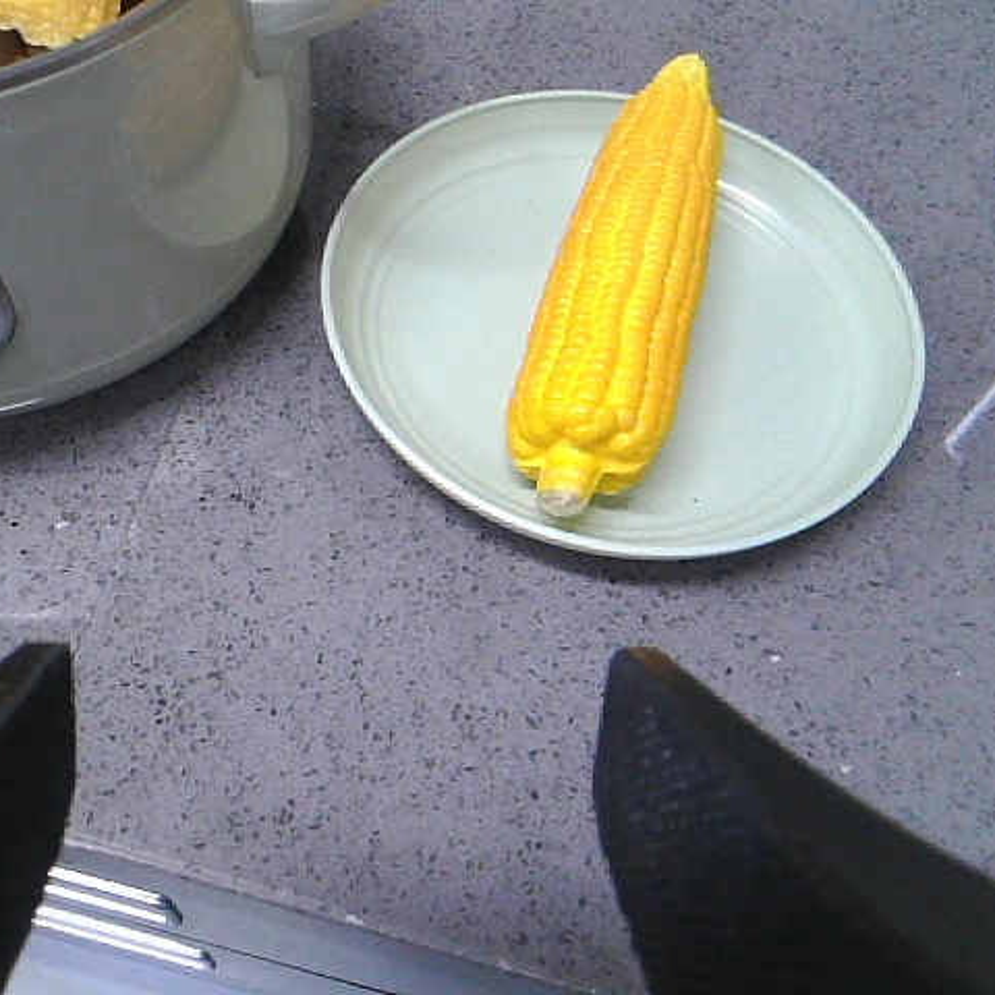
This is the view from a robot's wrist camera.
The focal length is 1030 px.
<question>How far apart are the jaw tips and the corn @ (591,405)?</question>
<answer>19.4 cm, roughly.</answer>
